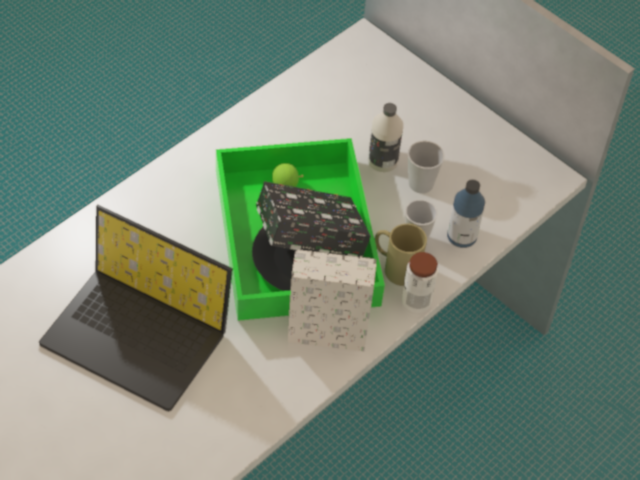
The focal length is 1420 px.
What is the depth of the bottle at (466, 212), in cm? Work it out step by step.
Actual size ~ 6.0 cm
Endpoints: (452, 210), (481, 216)
Size in pixels = sqrt((481 - 452)**2 + (216 - 210)**2) = 30 px
Distance from the camera = focal length * actual size / size in pixels = 1420 * 6.0 / 30 = 284.0 cm
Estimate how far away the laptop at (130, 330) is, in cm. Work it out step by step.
Actual size ~ 30.6 cm
Endpoints: (107, 380), (174, 240)
Size in pixels = sqrt((174 - 107)**2 + (380 - 240)**2) = 155 px
Distance from the camera = focal length * actual size / size in pixels = 1420 * 30.6 / 155 = 280.3 cm
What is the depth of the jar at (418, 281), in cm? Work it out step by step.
Actual size ~ 6.0 cm
Endpoints: (405, 279), (434, 284)
Size in pixels = sqrt((434 - 405)**2 + (284 - 279)**2) = 29 px
Distance from the camera = focal length * actual size / size in pixels = 1420 * 6.0 / 29 = 293.8 cm
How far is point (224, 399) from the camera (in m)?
2.781
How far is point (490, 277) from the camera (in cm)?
371.1
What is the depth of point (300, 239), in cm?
285.1
